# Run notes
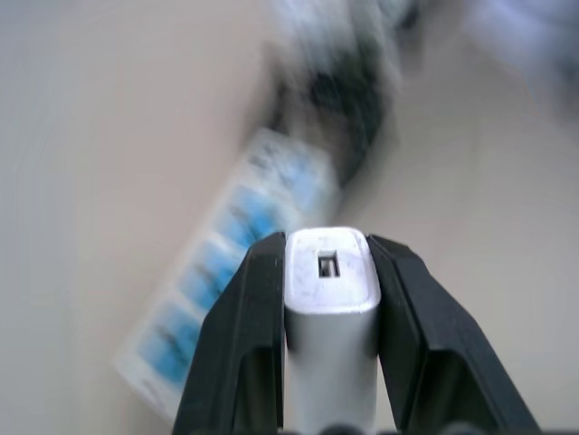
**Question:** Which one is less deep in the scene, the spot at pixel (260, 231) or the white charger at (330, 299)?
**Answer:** The white charger at (330, 299).

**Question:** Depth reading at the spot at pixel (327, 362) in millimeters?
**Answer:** Approx. 81 millimetres.

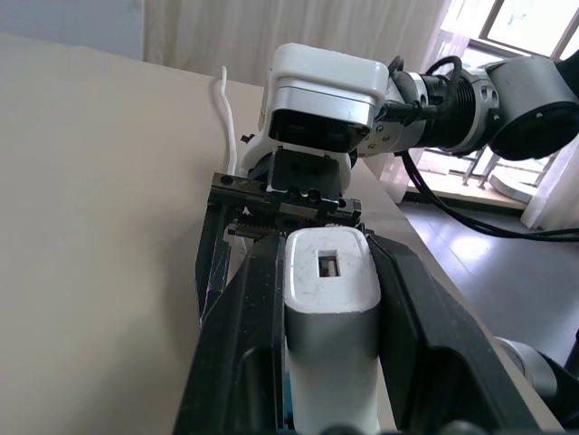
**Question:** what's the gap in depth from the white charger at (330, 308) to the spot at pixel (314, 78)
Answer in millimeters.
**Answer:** Approx. 56 millimetres.

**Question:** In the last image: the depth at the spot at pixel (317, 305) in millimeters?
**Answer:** Approx. 75 millimetres.

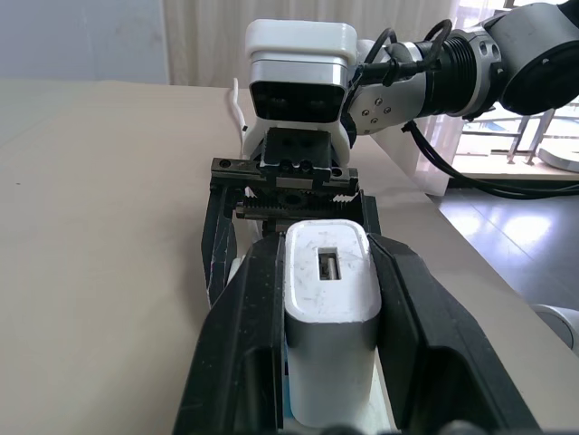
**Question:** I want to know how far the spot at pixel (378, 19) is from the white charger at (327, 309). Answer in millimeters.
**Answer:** Approx. 1205 millimetres.

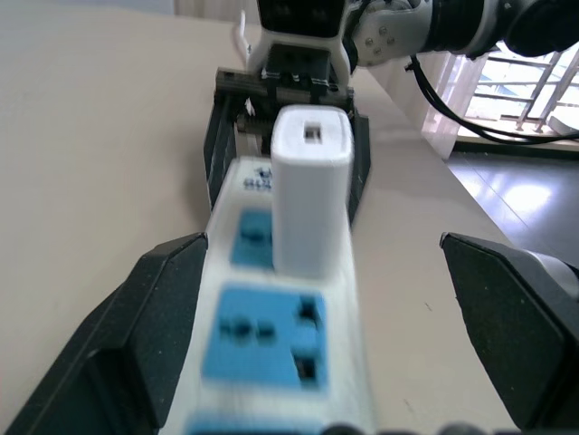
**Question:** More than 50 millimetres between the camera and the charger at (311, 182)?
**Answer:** Yes.

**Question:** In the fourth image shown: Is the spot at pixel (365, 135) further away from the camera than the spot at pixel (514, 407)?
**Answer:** Yes.

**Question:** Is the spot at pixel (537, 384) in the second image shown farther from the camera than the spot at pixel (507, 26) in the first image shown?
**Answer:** Yes.

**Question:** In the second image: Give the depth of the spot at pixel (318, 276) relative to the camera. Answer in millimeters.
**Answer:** Approx. 82 millimetres.

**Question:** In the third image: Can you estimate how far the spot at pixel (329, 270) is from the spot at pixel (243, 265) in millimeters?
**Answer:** Approx. 22 millimetres.

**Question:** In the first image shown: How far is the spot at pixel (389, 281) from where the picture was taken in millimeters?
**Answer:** Approx. 77 millimetres.

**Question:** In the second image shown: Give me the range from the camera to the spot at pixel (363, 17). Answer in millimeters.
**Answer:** Approx. 1114 millimetres.

